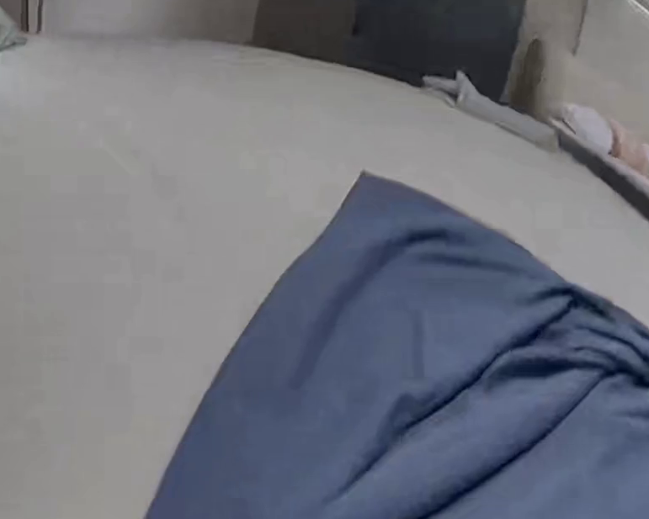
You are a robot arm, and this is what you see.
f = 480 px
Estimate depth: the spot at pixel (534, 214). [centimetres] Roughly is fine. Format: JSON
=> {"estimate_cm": 57}
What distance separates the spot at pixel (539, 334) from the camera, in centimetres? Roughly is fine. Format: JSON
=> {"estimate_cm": 30}
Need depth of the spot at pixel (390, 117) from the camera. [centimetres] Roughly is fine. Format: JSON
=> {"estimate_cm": 77}
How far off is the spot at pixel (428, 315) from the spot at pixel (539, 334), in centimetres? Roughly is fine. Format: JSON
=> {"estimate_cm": 9}
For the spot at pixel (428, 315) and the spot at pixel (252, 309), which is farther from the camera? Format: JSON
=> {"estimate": "spot at pixel (428, 315)"}
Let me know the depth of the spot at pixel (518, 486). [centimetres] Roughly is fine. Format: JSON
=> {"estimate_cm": 18}
